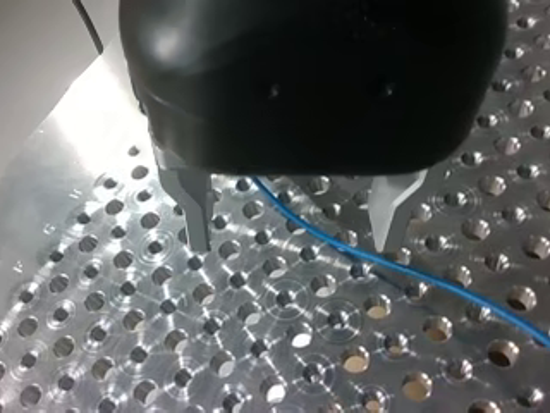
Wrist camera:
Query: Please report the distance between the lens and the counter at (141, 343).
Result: ~18.9 cm
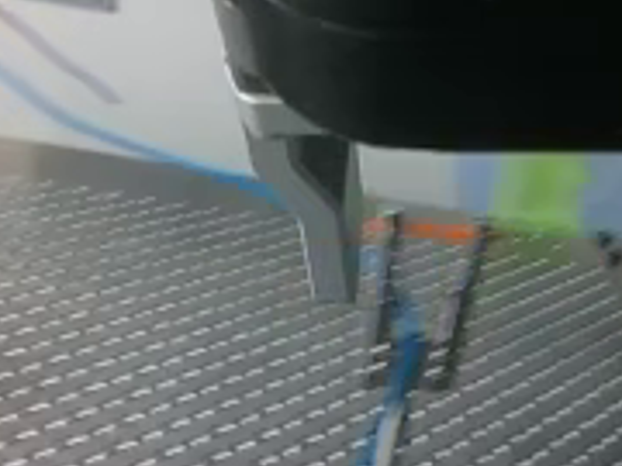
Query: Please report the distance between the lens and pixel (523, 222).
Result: ~75.0 cm
